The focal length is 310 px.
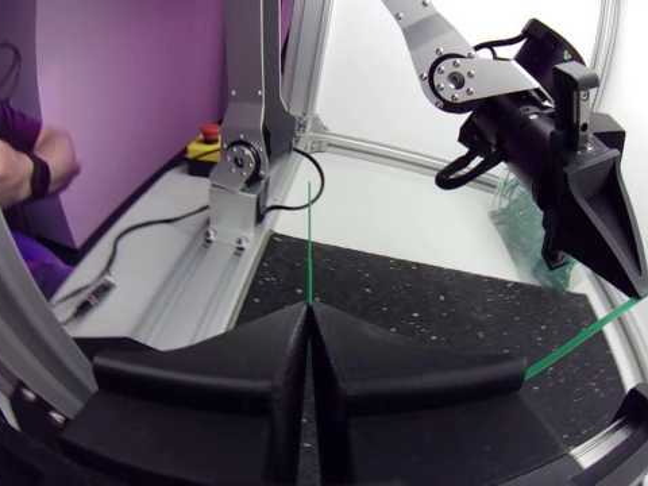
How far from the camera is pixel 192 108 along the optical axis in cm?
200.0

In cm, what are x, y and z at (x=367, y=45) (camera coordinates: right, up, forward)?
(10.0, 43.0, 56.6)

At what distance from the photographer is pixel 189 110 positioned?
1.974 metres

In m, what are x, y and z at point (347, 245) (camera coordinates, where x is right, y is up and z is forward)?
(0.033, -0.003, 0.434)

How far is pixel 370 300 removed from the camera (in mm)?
348

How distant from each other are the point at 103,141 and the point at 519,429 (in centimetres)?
169.2

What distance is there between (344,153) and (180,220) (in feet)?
1.374

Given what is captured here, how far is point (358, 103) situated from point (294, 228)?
38.7 cm

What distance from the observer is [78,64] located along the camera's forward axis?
82.6 centimetres

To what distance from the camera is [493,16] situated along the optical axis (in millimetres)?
469

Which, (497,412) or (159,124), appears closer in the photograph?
(497,412)

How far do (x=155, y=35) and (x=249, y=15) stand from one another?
1708 mm

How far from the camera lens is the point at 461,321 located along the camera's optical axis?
34.2 centimetres

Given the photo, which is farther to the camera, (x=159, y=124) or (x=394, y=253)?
(x=159, y=124)

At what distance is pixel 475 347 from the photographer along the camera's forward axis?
0.314 m

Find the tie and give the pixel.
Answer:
[586,334]

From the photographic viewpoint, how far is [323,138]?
2.200 feet

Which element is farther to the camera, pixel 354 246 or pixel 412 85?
pixel 412 85
